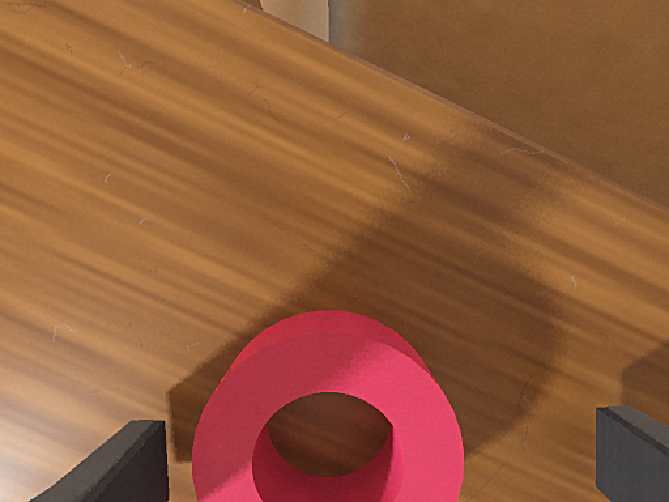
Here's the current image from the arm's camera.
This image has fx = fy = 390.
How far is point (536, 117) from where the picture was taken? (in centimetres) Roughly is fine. approx. 62 centimetres
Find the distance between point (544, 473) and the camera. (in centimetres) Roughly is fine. approx. 10 centimetres
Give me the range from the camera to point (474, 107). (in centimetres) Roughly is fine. approx. 68 centimetres
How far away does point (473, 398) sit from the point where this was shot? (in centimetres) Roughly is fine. approx. 10 centimetres
